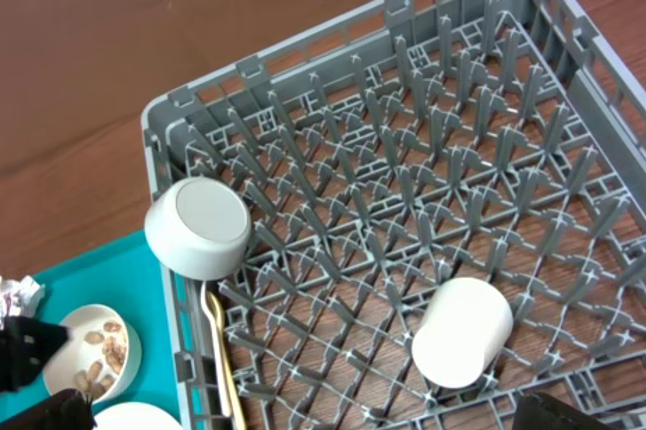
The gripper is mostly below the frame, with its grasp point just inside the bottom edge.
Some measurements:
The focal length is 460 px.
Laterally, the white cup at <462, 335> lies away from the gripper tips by 122 mm right.
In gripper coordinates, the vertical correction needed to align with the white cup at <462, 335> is 134 mm down.
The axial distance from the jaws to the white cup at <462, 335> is 219 mm.
